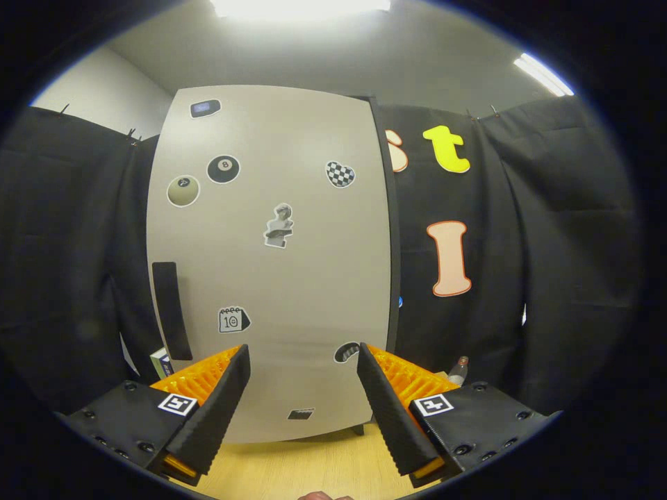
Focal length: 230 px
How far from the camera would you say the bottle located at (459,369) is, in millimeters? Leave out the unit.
490

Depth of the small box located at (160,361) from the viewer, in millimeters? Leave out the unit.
395

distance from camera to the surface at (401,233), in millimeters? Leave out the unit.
750

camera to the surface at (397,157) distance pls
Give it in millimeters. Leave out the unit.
764

